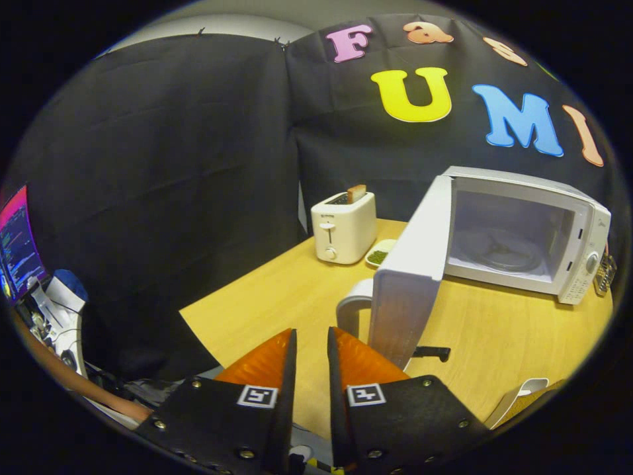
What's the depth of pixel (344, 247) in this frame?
Depth: 519 mm.
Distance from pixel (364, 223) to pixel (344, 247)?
It's about 92 mm.
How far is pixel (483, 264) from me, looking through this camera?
It's about 357 mm away.
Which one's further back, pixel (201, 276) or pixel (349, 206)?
Pixel (201, 276), I'd say.
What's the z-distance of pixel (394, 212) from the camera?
Around 857 mm.
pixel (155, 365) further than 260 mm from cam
Yes.
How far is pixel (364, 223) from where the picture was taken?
It's roughly 549 mm from the lens.
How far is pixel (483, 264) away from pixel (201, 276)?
My estimate is 917 mm.
